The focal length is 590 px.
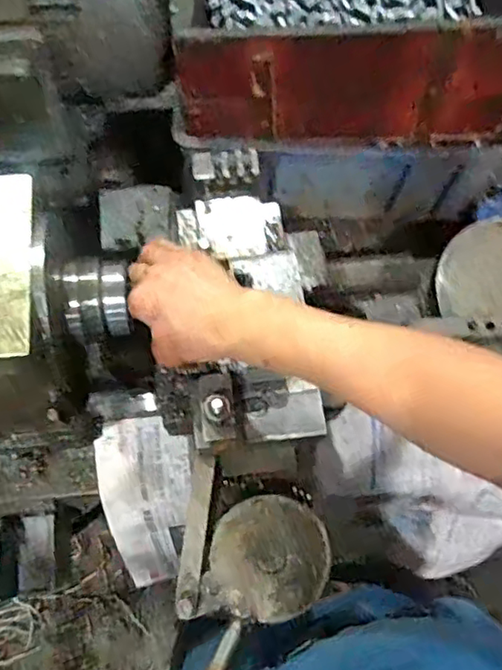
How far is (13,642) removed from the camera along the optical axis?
3.953ft

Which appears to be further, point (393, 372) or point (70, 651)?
point (70, 651)

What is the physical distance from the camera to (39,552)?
0.695 metres

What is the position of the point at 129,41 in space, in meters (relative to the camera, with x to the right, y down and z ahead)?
(-0.126, -0.302, 0.618)

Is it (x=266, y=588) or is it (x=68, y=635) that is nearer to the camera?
(x=266, y=588)

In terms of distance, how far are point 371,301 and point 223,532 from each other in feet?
0.999

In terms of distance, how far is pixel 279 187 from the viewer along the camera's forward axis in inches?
29.37

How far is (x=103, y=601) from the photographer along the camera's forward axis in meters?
1.256

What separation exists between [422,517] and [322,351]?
1.782ft

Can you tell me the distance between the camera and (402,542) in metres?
0.854

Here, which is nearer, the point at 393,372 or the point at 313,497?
the point at 393,372

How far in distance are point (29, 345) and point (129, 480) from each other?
0.304m

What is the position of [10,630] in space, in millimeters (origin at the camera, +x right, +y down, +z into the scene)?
(-511, 629, 1210)

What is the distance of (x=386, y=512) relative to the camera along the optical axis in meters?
0.834

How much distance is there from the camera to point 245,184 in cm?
62.7

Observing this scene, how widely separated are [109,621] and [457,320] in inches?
41.04

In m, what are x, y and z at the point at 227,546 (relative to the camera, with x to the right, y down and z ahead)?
(-0.021, 0.179, 0.494)

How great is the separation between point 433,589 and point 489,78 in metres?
0.738

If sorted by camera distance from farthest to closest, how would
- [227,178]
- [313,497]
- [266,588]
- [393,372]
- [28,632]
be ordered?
[28,632] > [227,178] > [313,497] > [266,588] > [393,372]

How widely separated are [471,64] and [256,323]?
41.0 cm

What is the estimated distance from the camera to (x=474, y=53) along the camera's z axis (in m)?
0.610

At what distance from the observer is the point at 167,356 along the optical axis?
1.459 ft

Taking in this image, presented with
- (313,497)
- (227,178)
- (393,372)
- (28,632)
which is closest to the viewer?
(393,372)
